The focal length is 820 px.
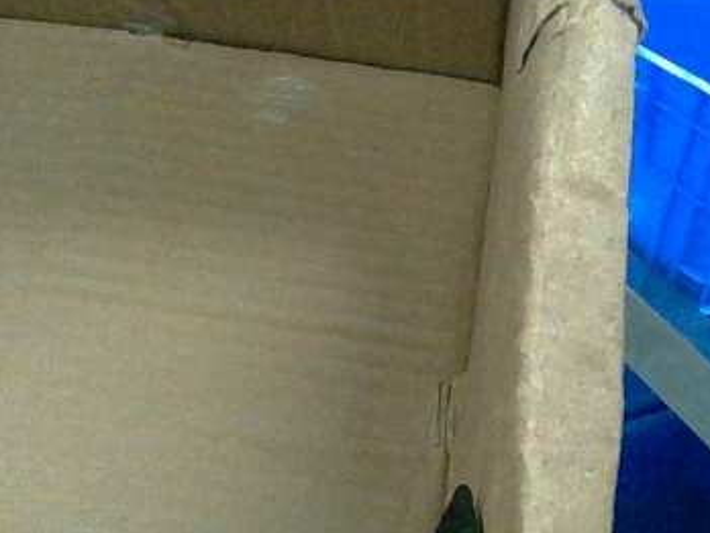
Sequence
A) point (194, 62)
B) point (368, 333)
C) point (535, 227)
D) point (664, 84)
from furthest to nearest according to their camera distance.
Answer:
point (664, 84)
point (194, 62)
point (368, 333)
point (535, 227)

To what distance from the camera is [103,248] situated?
0.29 metres

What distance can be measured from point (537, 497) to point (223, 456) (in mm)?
192

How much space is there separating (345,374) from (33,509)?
99mm

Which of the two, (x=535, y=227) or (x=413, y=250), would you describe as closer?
(x=535, y=227)

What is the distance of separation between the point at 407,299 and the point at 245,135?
8.7 cm

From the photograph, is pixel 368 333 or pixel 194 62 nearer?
pixel 368 333

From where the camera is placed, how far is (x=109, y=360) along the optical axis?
0.27m

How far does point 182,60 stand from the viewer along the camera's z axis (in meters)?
0.32

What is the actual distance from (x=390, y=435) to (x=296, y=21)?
0.487ft

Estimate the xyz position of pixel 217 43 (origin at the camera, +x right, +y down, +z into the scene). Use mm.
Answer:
(-52, -83, 323)

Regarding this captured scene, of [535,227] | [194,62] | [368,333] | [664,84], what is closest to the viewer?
[535,227]

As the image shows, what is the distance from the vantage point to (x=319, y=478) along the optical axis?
0.799 ft

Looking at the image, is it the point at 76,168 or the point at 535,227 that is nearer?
the point at 535,227

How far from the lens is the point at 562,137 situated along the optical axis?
8.2cm

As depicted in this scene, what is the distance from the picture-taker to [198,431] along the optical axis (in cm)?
25.3

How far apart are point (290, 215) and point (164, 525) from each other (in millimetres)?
109

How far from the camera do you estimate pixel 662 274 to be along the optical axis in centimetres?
65.2

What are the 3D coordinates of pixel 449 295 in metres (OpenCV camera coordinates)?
(0.031, 0.010, 0.270)

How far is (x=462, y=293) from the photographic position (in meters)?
0.27

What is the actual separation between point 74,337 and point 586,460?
23.2 centimetres

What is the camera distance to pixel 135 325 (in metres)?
0.27

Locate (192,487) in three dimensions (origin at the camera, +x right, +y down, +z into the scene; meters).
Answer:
(-0.048, 0.066, 0.245)
